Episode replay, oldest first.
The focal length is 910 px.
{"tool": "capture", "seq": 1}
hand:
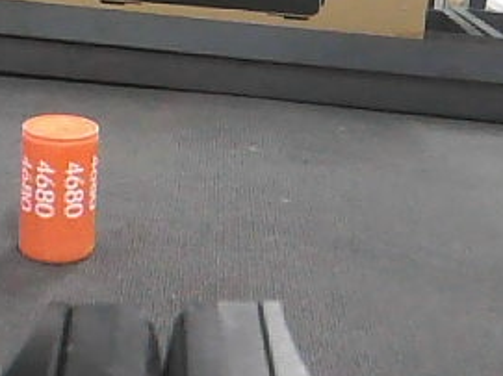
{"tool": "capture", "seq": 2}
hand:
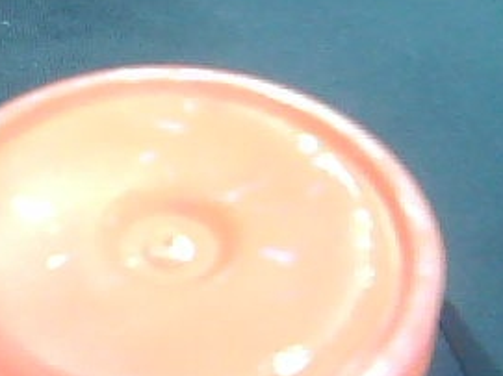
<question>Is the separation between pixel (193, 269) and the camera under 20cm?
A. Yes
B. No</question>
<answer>A</answer>
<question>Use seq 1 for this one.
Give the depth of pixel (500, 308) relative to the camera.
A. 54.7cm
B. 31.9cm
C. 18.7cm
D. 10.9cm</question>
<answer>A</answer>
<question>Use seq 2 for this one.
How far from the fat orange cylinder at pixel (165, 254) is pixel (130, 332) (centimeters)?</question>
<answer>0.9cm</answer>
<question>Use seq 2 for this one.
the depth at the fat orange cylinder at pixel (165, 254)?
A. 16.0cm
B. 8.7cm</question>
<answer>B</answer>
